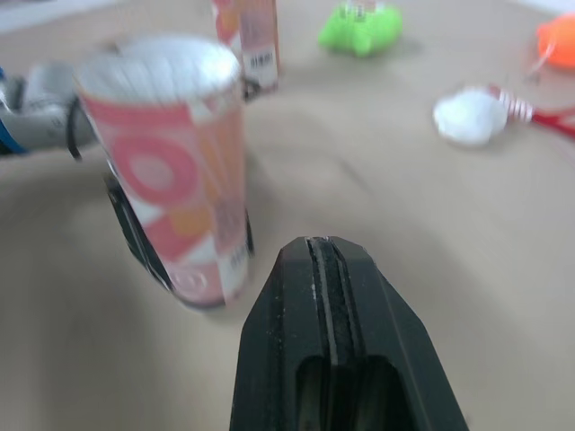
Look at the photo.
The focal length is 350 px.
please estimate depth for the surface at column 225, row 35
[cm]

About 36.9 cm.

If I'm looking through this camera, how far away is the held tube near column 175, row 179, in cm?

About 15.4 cm.

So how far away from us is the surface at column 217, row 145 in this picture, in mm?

About 153 mm.

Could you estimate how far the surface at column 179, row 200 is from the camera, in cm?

About 16.3 cm.

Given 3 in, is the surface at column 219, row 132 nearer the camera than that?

No.

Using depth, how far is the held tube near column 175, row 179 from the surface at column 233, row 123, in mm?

About 35 mm.

